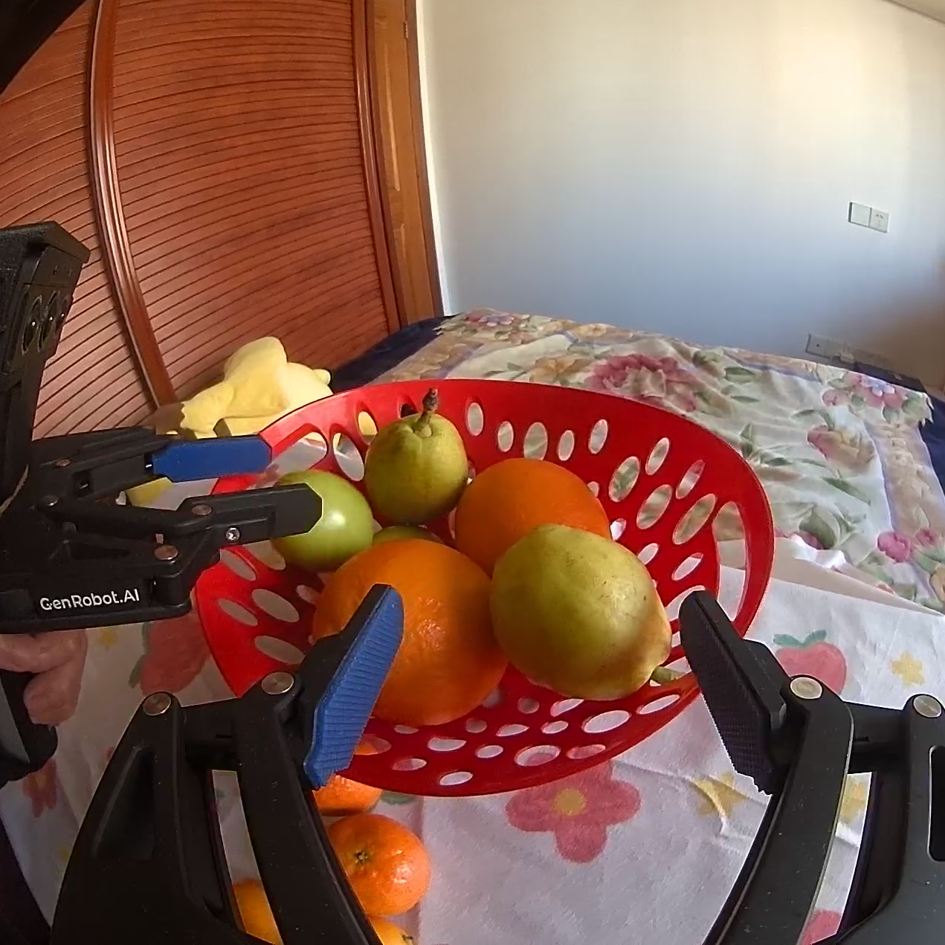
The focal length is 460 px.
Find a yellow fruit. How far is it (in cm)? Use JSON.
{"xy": [580, 621], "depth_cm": 13.6}
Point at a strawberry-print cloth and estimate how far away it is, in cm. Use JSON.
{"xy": [877, 604], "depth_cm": 22.7}
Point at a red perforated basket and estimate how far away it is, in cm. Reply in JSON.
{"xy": [526, 734], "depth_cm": 16.2}
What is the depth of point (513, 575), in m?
0.151
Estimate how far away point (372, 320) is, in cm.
113.7
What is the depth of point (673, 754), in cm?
17.8
